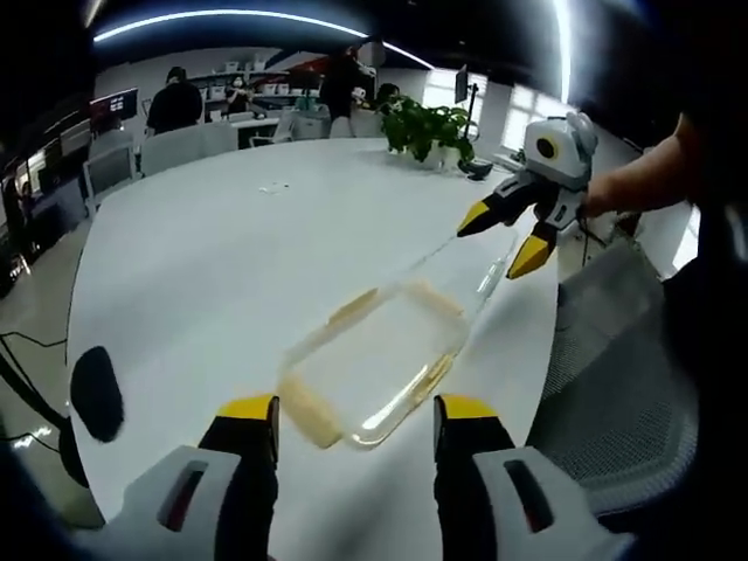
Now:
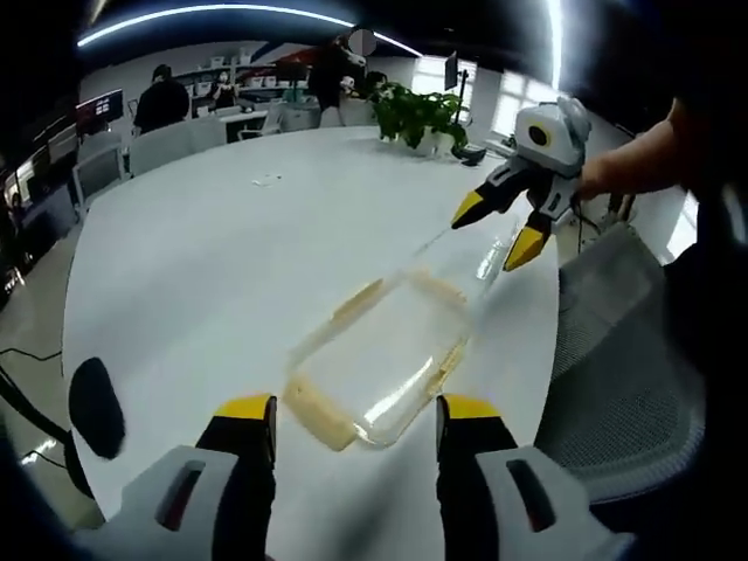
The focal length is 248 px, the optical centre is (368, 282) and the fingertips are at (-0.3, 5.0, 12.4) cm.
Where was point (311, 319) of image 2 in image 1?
[308, 323]
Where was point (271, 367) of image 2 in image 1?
[267, 367]
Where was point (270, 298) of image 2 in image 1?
[270, 302]
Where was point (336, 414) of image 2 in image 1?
[327, 414]
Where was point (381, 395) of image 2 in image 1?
[373, 398]
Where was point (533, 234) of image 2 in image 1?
[538, 243]
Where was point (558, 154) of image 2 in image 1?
[565, 167]
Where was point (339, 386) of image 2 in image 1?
[331, 388]
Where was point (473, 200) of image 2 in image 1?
[480, 210]
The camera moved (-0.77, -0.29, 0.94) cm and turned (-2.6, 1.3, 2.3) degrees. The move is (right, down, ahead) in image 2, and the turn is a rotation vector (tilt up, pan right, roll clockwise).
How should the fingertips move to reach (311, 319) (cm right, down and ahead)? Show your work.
In image 1: (308, 323)
Lens distortion: small
Corrected for the turn = (308, 323) rotated by (2.6, -1.3, -2.3) degrees = (304, 314)
Parallax in x = 304 - 311 = -7 px, too small to triangulate
Depth by eye ≈ 22.6 cm
Right of the camera ≈ -5.4 cm
Down from the camera ≈ 3.4 cm
From the fingertips = (right, down, depth) - fingertips = (-5.4, 3.4, 22.6) - (-0.3, 5.0, 12.4) = (-5.1, -1.6, 10.2) cm
Between the fingers? no
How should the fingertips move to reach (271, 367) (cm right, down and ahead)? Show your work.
In image 1: (267, 367)
Lens distortion: small
Corrected for the turn = (267, 367) rotated by (2.6, -1.3, -2.3) degrees = (265, 359)
Parallax in y = 359 - 367 = -8 px, too small to triangulate
Depth by eye ≈ 18.3 cm
Right of the camera ≈ -7.9 cm
Down from the camera ≈ 6.9 cm
From the fingertips = (right, down, depth) - fingertips = (-7.9, 6.9, 18.3) - (-0.3, 5.0, 12.4) = (-7.6, 1.9, 5.9) cm
Between the fingers? no
